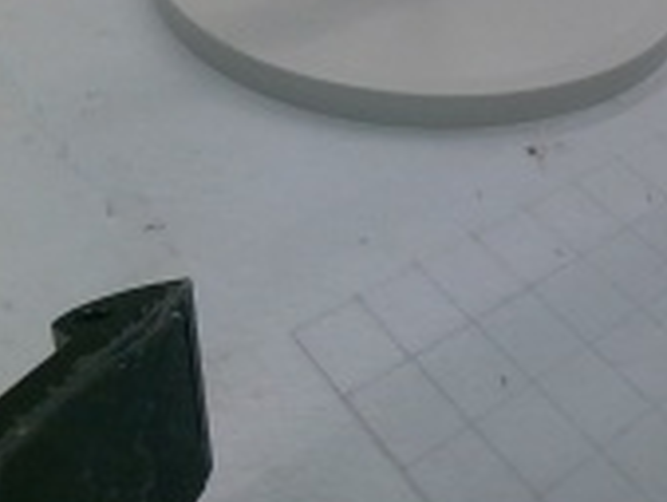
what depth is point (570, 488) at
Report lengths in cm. 18.6 cm
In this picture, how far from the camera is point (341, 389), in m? 0.209 m
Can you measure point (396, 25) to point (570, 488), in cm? 17.4 cm
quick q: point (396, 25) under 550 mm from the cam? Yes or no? yes
